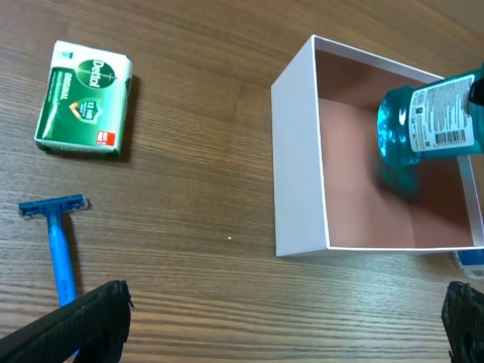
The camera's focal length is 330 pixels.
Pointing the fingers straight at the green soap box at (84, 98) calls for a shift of 15.9 cm to the left and 1.9 cm up.
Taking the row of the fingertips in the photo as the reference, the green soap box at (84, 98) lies above it.
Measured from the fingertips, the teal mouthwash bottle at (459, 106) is 23.5 cm away.
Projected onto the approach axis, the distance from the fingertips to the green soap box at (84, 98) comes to 18.5 cm.
